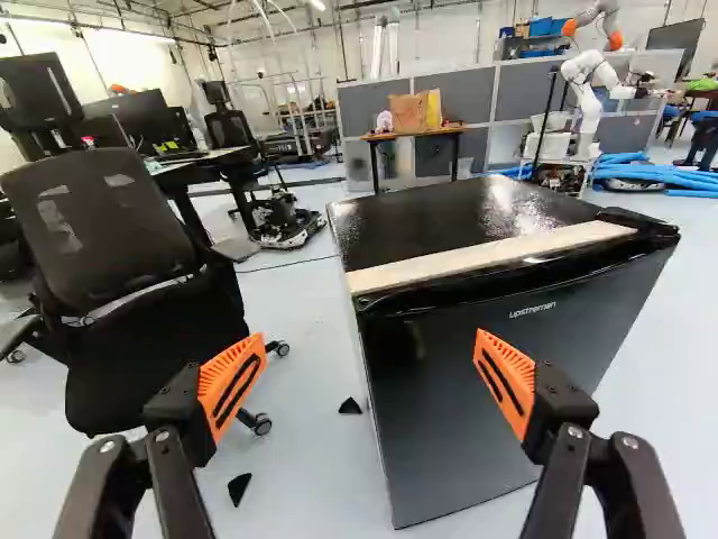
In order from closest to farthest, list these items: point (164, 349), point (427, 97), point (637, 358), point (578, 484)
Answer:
1. point (578, 484)
2. point (164, 349)
3. point (637, 358)
4. point (427, 97)

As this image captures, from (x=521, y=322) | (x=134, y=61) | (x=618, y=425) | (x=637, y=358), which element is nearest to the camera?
(x=521, y=322)

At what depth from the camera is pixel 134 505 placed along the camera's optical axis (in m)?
0.10

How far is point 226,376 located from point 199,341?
29.23 inches

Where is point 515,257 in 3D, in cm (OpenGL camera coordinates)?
(19.3, 3.2, -35.5)

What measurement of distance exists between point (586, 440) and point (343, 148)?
11.794 feet

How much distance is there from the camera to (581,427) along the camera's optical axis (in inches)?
4.27

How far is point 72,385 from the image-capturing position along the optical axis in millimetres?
631

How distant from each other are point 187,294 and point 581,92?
10.109ft

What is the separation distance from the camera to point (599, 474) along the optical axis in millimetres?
103

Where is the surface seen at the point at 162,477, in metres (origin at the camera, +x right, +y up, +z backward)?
(-0.071, -0.067, -0.089)

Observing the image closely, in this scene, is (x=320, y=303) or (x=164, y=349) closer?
(x=164, y=349)

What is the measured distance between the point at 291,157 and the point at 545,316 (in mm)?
5720

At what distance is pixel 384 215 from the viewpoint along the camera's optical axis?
528 mm

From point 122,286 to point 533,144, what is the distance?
3.00m

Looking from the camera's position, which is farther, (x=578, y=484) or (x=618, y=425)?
(x=618, y=425)

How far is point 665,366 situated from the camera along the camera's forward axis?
3.398 feet

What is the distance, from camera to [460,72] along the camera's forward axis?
2.56 metres

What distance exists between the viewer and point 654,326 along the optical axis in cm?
121.4

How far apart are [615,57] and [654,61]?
1.325 ft

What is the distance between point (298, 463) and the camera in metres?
0.89

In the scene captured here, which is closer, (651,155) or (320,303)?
(320,303)

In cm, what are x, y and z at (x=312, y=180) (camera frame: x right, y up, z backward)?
(-94.3, 165.1, -435.3)
